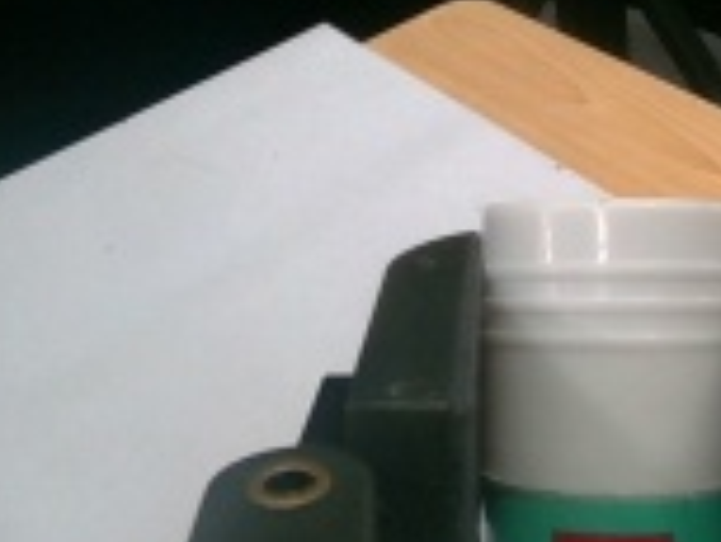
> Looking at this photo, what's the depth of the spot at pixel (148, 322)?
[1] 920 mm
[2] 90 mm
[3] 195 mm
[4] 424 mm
[4]
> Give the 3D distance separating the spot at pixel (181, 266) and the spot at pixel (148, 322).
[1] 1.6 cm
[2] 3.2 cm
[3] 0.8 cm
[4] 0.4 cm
[2]
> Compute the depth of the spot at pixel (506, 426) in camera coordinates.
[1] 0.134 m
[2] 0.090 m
[2]
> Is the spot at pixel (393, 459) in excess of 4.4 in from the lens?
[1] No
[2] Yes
[1]
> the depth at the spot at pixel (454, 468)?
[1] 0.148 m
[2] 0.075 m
[2]
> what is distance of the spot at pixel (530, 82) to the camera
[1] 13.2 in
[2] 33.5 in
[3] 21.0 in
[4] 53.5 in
[3]
